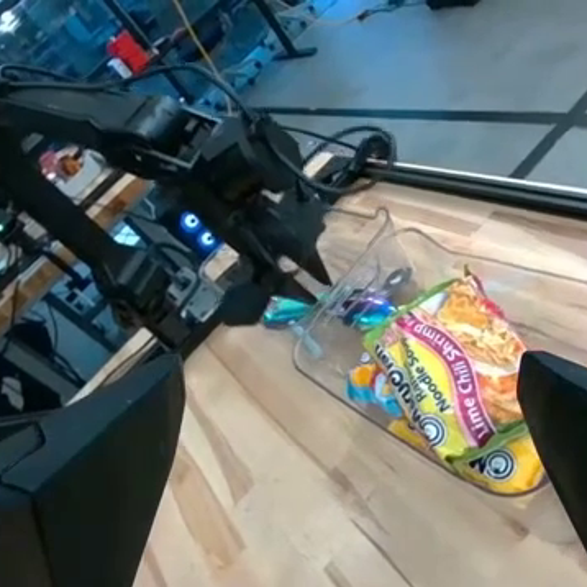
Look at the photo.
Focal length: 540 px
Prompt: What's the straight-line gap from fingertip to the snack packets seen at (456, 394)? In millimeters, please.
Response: 285 millimeters.

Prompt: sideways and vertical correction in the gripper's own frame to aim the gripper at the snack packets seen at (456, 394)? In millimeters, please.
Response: 89 millimeters to the right / 143 millimeters down.

